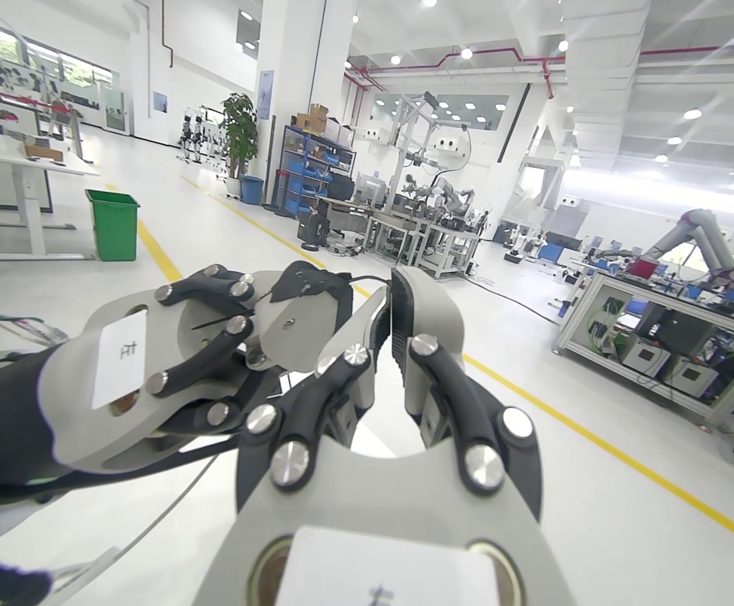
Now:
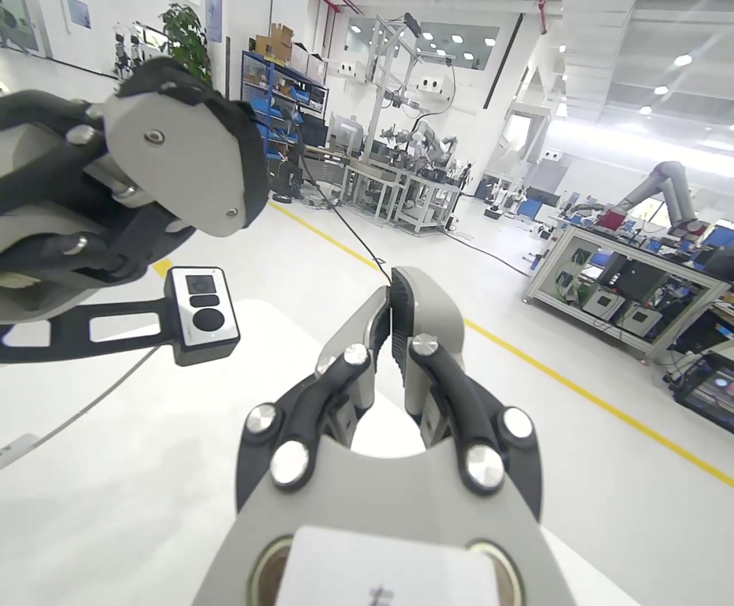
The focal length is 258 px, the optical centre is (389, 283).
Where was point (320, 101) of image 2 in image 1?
[348, 162]
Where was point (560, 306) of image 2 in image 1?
[596, 358]
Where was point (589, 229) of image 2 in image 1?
[619, 278]
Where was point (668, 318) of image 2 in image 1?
[726, 377]
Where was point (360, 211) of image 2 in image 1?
[381, 257]
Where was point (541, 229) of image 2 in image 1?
[565, 274]
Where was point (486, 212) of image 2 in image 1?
[506, 256]
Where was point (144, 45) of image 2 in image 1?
[205, 122]
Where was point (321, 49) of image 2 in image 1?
[350, 119]
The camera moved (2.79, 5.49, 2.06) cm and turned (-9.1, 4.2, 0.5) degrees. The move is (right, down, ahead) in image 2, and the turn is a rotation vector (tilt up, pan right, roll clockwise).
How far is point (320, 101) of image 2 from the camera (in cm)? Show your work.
In image 1: (348, 162)
Lens distortion: small
Corrected for the turn = (348, 162) rotated by (9.1, -4.2, -0.5) degrees = (322, 106)
Disparity in y = 106 - 101 = 5 px, too small to triangulate
Depth by eye ≈ 445.0 cm
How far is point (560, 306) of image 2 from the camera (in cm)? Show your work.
In image 1: (596, 358)
Lens distortion: small
Corrected for the turn = (596, 358) rotated by (9.1, -4.2, -0.5) degrees = (561, 311)
Disparity in y = 311 - 306 = 5 px, too small to triangulate
Depth by eye ≈ 264.8 cm
